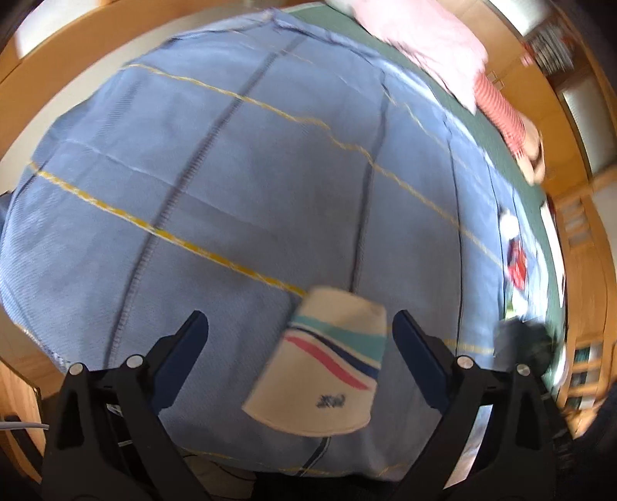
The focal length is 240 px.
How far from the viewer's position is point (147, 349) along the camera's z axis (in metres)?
0.119

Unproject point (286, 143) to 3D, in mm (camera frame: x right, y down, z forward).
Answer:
(-11, -94, 199)

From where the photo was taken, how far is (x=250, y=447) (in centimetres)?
12.0

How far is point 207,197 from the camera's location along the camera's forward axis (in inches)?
6.34

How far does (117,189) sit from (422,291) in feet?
0.935

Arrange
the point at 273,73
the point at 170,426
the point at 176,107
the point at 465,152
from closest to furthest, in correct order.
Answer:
the point at 170,426 < the point at 176,107 < the point at 273,73 < the point at 465,152

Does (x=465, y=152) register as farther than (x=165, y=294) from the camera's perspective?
Yes

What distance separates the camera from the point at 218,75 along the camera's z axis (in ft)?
0.652

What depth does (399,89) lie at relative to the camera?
0.329 metres

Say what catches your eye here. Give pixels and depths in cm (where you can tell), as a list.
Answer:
- paper cup (319, 362)
- blue bedspread (231, 174): 17.3 cm

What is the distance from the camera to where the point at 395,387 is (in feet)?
0.567

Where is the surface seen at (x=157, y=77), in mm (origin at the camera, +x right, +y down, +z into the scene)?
(-152, -185, 171)

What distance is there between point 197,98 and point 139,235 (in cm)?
14.4

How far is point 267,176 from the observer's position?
7.20 inches

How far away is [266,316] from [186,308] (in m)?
0.054

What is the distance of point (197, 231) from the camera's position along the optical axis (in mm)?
152

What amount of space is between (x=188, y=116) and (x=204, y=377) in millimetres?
209

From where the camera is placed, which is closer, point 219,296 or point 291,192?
point 219,296
